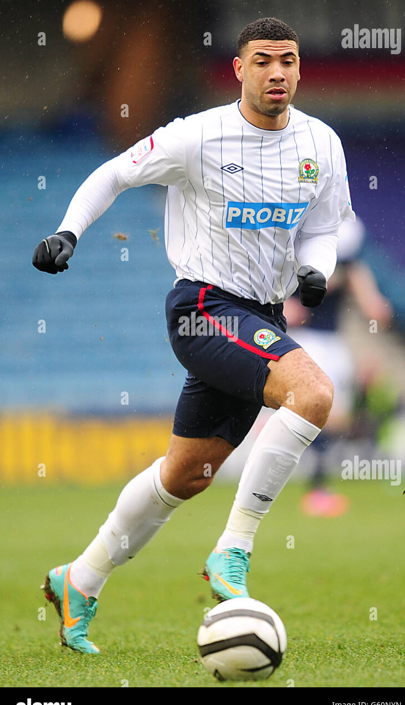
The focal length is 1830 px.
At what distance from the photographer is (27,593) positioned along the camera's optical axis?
9550mm

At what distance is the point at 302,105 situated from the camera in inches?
716

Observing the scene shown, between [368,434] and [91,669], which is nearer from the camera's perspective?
[91,669]

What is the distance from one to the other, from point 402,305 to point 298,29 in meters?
3.96

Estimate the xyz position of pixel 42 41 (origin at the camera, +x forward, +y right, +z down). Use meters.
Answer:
(18.46, -1.62, -3.13)

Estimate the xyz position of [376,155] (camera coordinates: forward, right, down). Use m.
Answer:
(19.67, 1.87, -2.11)

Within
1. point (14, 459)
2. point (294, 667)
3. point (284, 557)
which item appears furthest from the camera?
point (14, 459)

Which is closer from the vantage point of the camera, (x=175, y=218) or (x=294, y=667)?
(x=294, y=667)

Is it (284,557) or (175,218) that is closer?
(175,218)

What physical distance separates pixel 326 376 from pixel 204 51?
13.4m

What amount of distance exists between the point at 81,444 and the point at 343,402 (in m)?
2.40

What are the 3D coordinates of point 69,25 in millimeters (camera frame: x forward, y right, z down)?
(18755, -1364, -3346)

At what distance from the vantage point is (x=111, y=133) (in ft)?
63.0

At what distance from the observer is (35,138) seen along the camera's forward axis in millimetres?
19350

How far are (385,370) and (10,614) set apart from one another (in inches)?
401

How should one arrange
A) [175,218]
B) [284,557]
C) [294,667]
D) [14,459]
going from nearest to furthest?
[294,667]
[175,218]
[284,557]
[14,459]

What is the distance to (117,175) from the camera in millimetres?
6150

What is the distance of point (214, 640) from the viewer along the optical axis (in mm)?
4734

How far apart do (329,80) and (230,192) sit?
1276 centimetres

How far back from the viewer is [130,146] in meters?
19.0

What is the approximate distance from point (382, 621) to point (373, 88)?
1182 centimetres

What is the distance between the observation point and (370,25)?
17.7 meters

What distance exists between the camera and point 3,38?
18601mm
